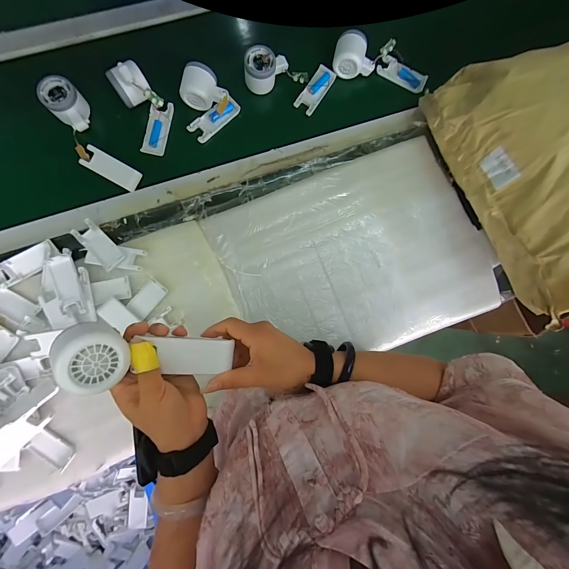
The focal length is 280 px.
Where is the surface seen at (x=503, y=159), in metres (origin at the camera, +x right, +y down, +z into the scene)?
(0.351, -0.201, 0.447)

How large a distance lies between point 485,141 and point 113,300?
681mm

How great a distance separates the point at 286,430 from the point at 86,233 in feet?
1.542

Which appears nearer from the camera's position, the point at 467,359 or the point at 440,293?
the point at 467,359

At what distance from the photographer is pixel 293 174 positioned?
54.4 cm

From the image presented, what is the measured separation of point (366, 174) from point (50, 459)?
0.762 m

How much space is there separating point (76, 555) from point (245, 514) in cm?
76.9

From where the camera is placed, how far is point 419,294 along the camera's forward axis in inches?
21.66

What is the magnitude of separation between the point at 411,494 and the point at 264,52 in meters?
0.666

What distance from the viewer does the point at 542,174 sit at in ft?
1.354

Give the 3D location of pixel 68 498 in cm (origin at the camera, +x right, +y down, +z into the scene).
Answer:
(-47.7, 47.4, 61.6)

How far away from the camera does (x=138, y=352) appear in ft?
0.900

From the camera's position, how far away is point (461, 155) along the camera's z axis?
0.501 meters

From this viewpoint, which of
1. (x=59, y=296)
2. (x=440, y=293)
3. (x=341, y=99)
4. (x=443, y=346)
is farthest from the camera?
(x=443, y=346)

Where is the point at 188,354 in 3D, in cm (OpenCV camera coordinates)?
(-10.4, 7.6, 30.2)

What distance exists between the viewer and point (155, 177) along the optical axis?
521 mm

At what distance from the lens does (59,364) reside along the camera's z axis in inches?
9.16

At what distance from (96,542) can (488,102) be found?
118.8 cm

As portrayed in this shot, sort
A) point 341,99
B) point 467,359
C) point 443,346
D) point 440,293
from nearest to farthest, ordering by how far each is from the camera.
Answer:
point 467,359 → point 440,293 → point 341,99 → point 443,346

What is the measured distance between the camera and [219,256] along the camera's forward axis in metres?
0.521

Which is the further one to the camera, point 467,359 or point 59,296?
point 59,296

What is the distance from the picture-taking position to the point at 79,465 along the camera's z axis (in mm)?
476

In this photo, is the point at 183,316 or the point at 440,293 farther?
the point at 440,293
